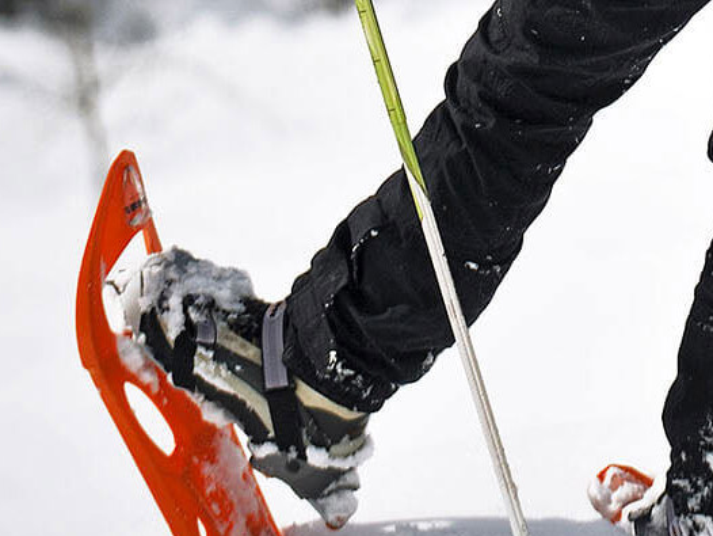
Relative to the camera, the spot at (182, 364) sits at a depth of 1.48 meters.
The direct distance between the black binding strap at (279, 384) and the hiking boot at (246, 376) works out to 0.03 meters.
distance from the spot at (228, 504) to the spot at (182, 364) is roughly 0.13 meters
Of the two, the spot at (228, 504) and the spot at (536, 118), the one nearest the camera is the spot at (536, 118).
